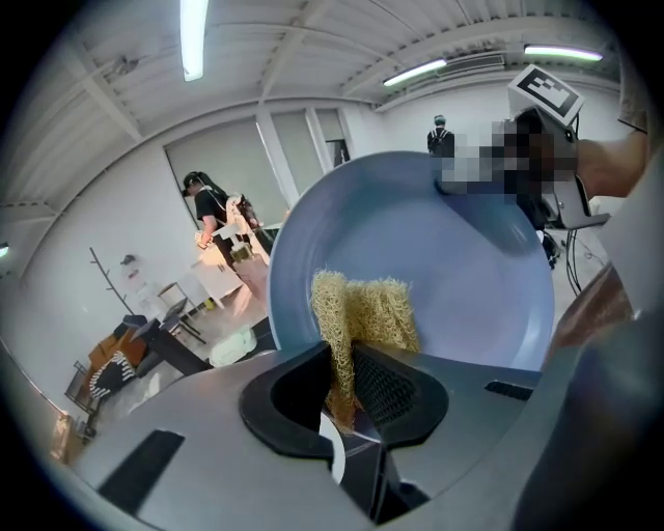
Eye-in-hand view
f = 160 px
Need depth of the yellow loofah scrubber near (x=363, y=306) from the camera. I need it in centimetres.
About 9.2 centimetres
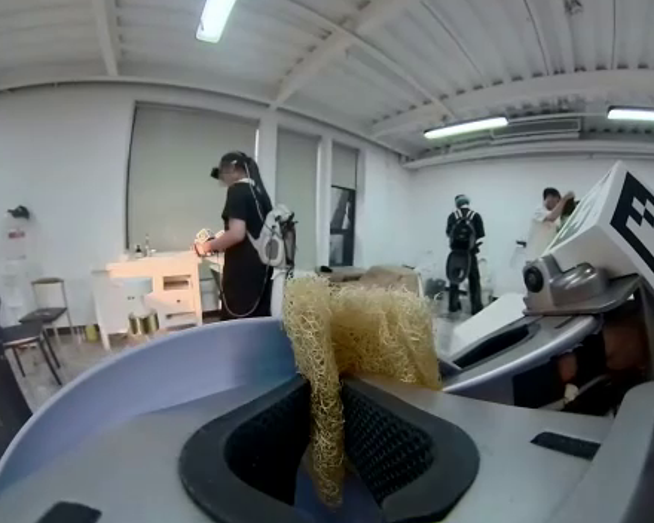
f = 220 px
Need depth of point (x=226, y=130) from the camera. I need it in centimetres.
About 252.3 centimetres
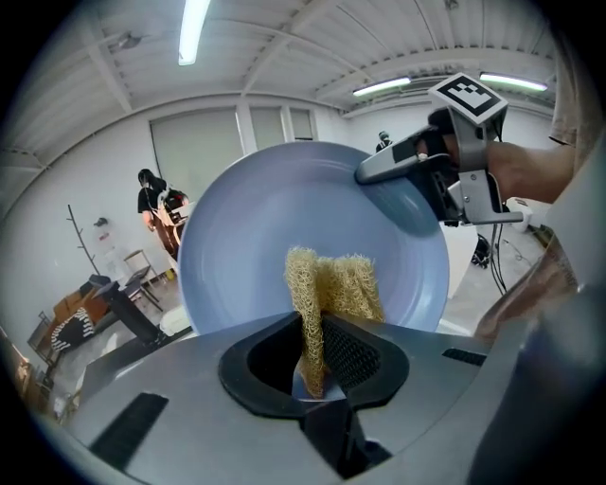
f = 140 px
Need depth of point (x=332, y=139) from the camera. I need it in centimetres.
About 350.4 centimetres
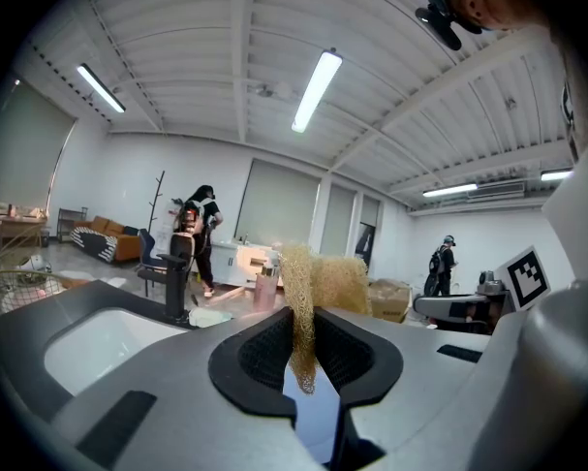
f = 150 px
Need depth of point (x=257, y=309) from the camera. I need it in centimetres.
About 37.9 centimetres
